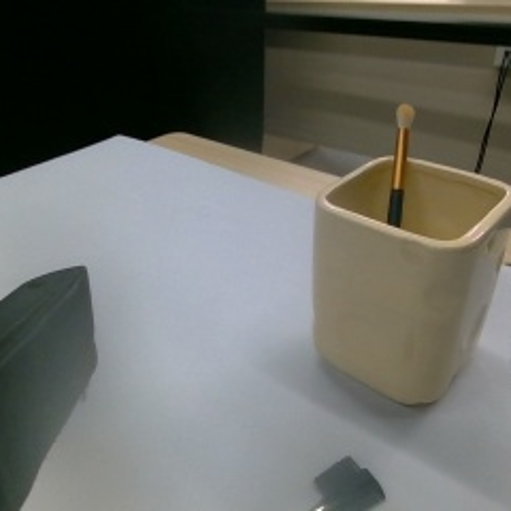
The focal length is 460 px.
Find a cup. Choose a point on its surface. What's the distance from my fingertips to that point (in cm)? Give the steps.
Where the fingertips would meet: at (297, 281), depth ≈ 11.2 cm
Cup: at (403, 279), depth ≈ 21.0 cm
Forward = object depth - fingertip depth = 21.0 - 11.2 = 9.8 cm
Right of the fingertips ≈ 5.6 cm
Down from the fingertips ≈ 0.5 cm
Distance = sqrt(forward^2 + right^2 + down^2) = sqrt(9.8^2 + 5.6^2 + 0.5^2) = 11.3 cm
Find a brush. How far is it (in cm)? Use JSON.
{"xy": [403, 111], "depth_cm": 26.2}
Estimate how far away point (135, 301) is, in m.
0.35
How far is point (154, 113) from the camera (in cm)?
152.3
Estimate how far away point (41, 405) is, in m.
0.07
